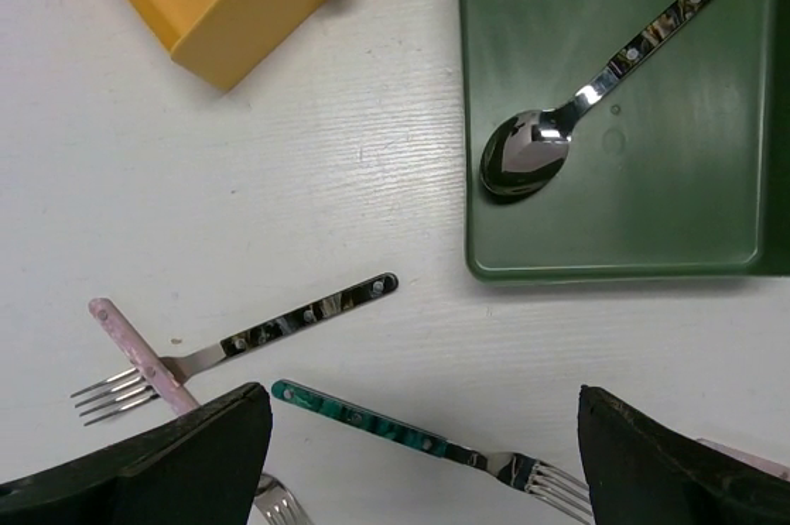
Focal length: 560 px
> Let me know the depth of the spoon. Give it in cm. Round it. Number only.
30
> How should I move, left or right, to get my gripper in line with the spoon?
right
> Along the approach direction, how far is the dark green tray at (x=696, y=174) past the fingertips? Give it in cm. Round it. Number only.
20
